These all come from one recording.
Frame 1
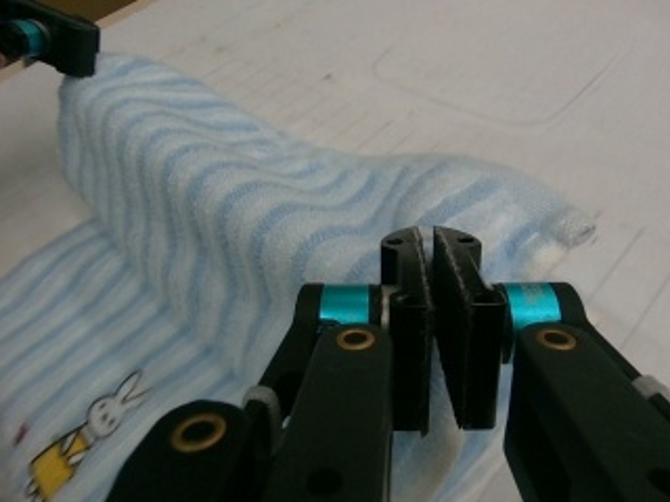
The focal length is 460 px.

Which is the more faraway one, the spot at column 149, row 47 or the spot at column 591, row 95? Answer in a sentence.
That's the spot at column 149, row 47.
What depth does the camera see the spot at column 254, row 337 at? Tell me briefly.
Close to 0.193 m.
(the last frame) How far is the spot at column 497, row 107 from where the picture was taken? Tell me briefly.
Roughly 0.266 m from the viewpoint.
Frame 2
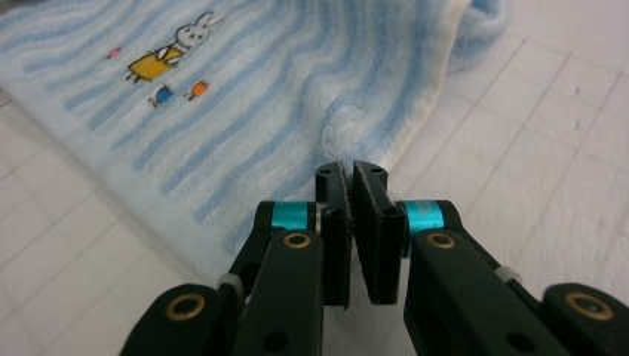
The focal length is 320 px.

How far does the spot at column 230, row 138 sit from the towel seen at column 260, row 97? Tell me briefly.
Around 0.025 m, point to point.
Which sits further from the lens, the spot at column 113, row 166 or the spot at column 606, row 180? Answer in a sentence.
The spot at column 113, row 166 is deeper.
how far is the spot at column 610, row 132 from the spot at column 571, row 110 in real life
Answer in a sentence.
They're about 0.015 m apart.
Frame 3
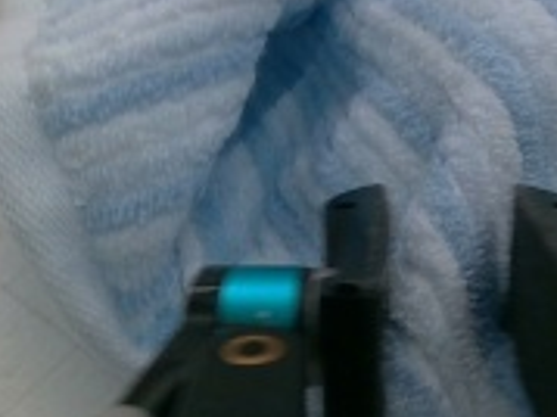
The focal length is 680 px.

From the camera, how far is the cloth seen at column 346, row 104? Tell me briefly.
0.134 m.
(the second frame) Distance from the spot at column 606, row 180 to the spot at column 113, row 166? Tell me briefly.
About 0.187 m apart.
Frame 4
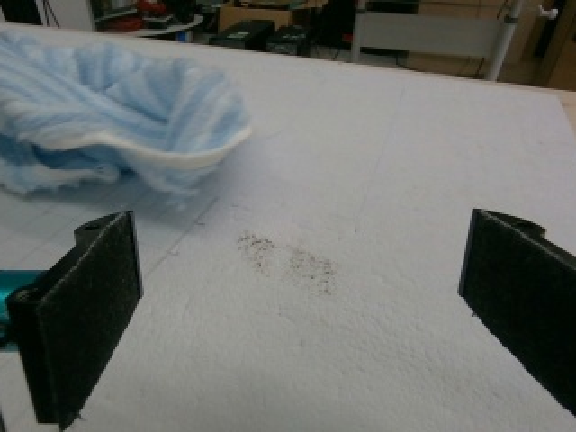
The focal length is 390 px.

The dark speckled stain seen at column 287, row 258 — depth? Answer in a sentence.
The dark speckled stain seen at column 287, row 258 sits about 0.180 m away.
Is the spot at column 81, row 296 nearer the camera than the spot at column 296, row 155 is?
yes
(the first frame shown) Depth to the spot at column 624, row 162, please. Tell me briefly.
Somewhere near 0.217 m.
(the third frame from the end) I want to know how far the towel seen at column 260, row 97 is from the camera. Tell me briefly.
Looks like 0.144 m.
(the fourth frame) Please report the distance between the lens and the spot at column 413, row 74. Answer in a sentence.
The camera is 0.379 m from the spot at column 413, row 74.
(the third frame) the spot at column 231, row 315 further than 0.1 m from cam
no
